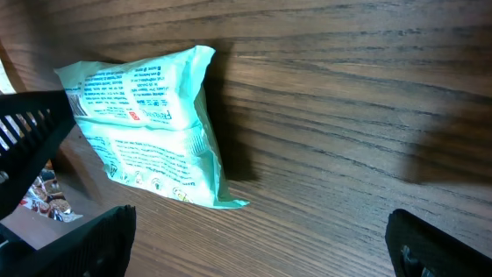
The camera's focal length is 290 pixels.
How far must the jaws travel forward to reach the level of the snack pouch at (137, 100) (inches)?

1.8 inches

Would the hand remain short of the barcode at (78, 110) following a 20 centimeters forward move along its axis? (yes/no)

no

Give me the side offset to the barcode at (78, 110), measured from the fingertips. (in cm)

left 10.9 centimeters

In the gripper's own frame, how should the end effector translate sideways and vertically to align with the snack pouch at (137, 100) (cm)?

left 5.6 centimeters and up 2.6 centimeters

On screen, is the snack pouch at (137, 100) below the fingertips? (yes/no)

no

